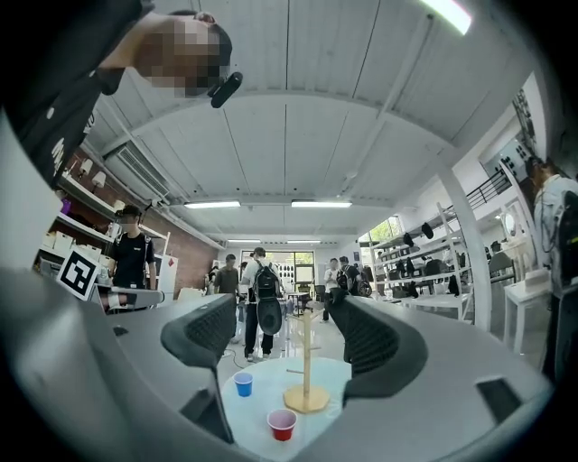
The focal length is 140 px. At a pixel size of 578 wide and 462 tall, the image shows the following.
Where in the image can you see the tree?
(306, 371)

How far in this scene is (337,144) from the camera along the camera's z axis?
5.754ft

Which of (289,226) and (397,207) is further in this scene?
(289,226)

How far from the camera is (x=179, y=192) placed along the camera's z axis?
100.85 inches

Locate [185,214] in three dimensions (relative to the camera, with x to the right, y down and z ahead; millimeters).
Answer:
(-3166, -477, 3705)

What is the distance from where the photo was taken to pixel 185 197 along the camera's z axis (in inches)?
109.43

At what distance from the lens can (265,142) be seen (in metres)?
1.764

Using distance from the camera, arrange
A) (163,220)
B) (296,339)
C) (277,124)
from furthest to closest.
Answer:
(163,220) → (296,339) → (277,124)

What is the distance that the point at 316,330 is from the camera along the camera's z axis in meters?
2.845

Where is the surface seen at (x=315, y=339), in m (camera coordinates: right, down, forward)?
(0.587, 2.260, 2.332)

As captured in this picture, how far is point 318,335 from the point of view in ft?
8.374

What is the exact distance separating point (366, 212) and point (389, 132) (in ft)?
8.306

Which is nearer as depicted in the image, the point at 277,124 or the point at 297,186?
the point at 277,124

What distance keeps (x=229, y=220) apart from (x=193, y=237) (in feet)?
5.877

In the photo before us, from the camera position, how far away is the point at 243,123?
1.471 meters

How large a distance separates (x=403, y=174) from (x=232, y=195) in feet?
11.957

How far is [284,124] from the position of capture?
59.70 inches

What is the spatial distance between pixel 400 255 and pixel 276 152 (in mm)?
3084
